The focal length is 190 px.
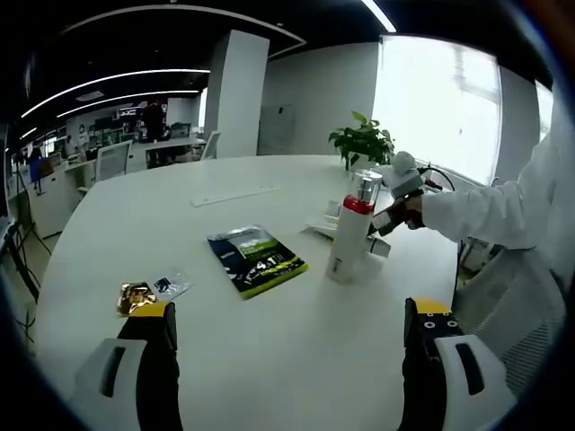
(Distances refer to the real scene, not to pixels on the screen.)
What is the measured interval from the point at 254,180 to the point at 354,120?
7.792ft

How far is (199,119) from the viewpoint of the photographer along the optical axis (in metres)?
4.745

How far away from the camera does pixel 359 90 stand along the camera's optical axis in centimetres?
220.4

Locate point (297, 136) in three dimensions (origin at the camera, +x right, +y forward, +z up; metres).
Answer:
(0.126, 3.261, 1.441)

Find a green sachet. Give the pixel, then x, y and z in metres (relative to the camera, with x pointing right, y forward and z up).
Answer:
(255, 260), at (-0.057, 0.298, -0.074)

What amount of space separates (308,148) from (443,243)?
119.18 inches

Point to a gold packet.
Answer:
(136, 296)

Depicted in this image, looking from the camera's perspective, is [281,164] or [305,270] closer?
[305,270]

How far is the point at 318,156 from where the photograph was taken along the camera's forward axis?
1.507 metres

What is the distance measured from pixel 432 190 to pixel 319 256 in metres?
1.196

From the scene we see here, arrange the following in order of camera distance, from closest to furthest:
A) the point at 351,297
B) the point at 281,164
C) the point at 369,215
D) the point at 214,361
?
the point at 214,361 → the point at 369,215 → the point at 351,297 → the point at 281,164

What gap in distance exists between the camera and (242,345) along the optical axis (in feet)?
0.553

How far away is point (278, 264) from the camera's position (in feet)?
0.978

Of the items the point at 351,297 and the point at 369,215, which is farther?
the point at 351,297

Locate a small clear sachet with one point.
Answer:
(172, 287)

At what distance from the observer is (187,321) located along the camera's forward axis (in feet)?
0.586

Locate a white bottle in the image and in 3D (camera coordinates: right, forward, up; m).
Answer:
(351, 238), at (0.081, 0.243, -0.031)

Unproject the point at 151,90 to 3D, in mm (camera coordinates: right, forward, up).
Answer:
(-4180, 3579, 3743)

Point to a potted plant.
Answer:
(363, 139)

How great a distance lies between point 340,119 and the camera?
8.485 ft

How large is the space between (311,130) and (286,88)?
1.172 metres

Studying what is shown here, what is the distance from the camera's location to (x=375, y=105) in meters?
2.145

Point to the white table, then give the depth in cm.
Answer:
(180, 207), 43.8 cm
